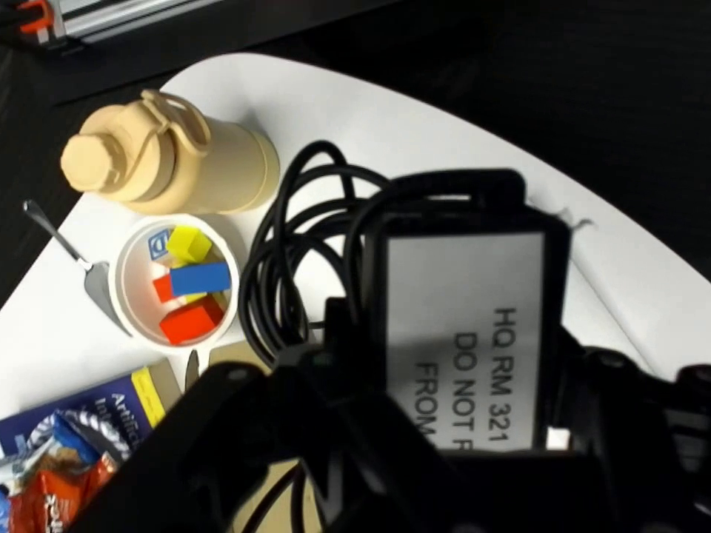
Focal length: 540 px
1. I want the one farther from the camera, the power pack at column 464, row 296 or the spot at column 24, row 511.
The spot at column 24, row 511
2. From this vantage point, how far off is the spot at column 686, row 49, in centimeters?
120.4 centimeters
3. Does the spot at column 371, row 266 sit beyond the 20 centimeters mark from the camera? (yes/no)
No
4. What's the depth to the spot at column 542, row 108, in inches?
50.4 inches
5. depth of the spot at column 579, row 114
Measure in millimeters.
1267 millimeters
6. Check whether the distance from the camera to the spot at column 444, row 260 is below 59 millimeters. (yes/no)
No
